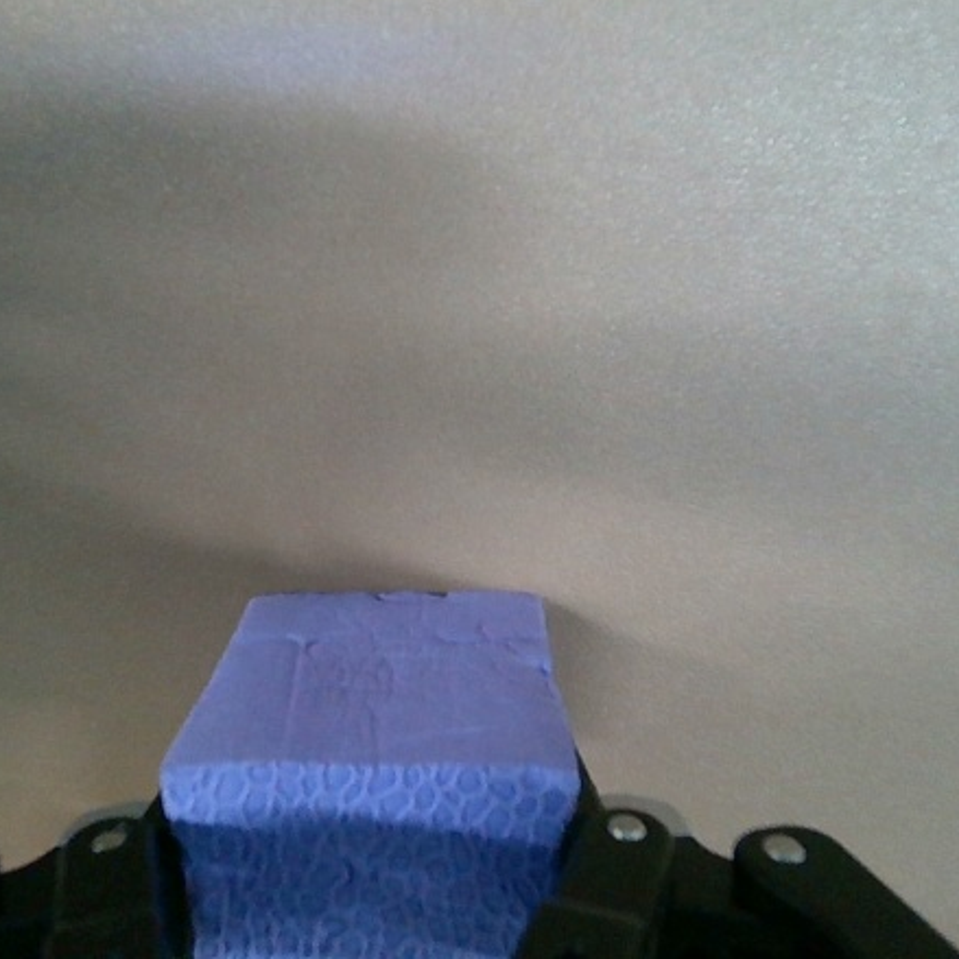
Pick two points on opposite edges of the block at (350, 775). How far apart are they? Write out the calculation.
True span ≈ 5.5 cm
Edges: (162, 775), (577, 775)
Span in the image = 577 - 162 = 415 px
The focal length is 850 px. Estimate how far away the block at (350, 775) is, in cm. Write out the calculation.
Depth = focal length · true span / span in the image = 850 · 5.5 / 415 = 11.3 cm
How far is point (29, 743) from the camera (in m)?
0.184
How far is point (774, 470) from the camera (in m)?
0.158
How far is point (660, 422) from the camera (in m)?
0.156
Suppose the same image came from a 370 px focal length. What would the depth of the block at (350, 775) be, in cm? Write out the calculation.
Depth = focal length · true span / span in the image = 370 · 5.5 / 415 = 4.9 cm
